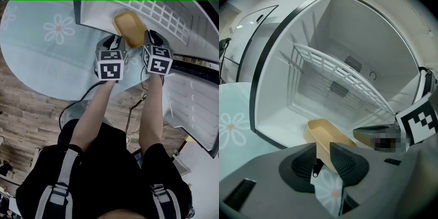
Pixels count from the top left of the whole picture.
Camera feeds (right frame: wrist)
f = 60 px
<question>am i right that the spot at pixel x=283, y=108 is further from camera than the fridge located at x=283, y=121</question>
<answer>yes</answer>
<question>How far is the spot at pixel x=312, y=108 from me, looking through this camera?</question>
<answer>0.317 m</answer>
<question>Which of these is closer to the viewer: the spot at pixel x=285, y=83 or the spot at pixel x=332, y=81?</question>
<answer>the spot at pixel x=285, y=83</answer>
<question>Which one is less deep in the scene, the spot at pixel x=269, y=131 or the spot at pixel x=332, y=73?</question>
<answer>the spot at pixel x=269, y=131</answer>
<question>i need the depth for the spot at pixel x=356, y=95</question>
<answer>0.313 m</answer>
